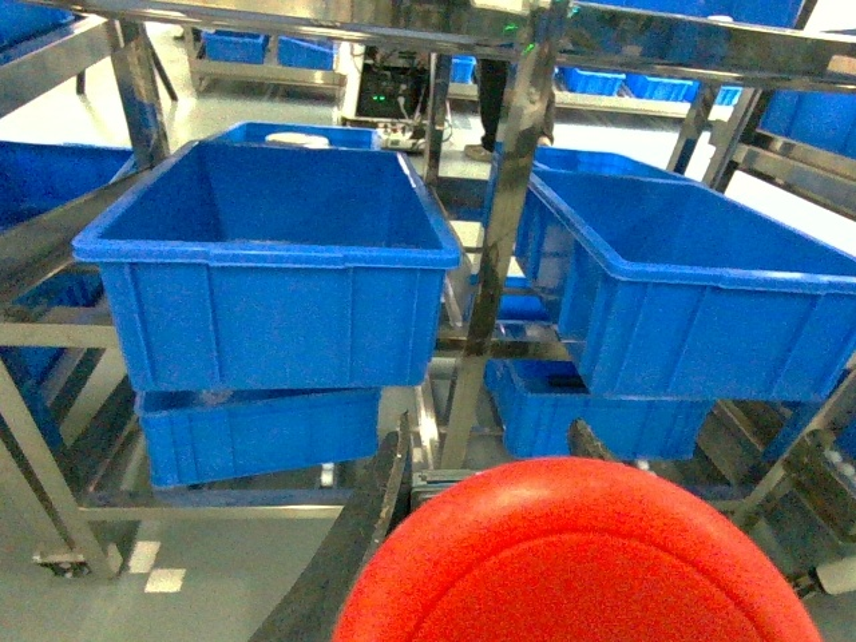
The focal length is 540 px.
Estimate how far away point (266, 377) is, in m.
0.581
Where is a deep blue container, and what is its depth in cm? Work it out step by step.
Pixel: (262, 266)
Edge pixels: (99, 267), (458, 262)
Span in pixels = √((458 − 99)² + (267 − 262)²) = 359 px
Physical span ≈ 32.9 cm
Distance from the camera = focal length × physical span / span in pixels = 540 × 32.9 / 359 = 49.5 cm
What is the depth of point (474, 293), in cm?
70.5
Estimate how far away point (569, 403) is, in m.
1.058
